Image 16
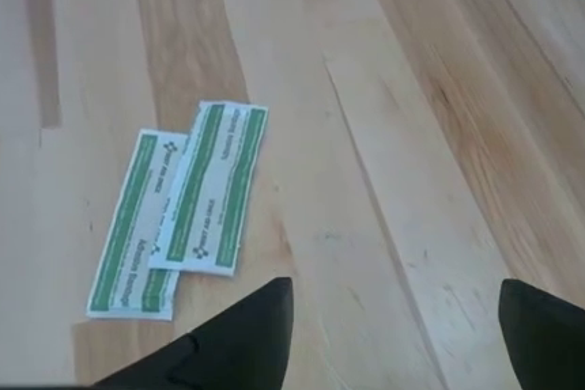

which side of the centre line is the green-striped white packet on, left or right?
left
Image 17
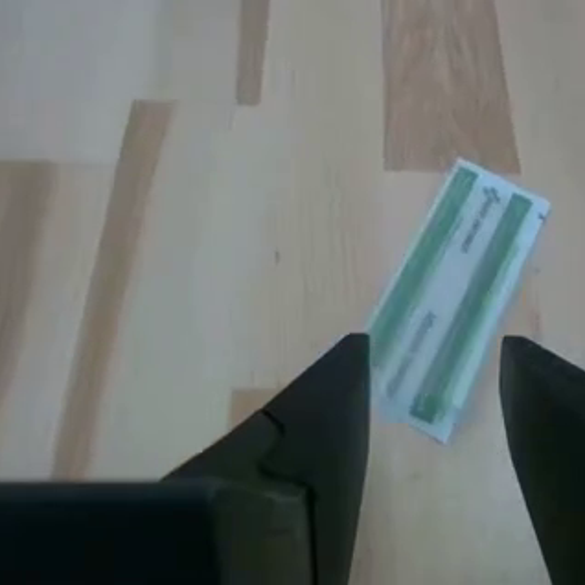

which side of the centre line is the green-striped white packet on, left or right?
right
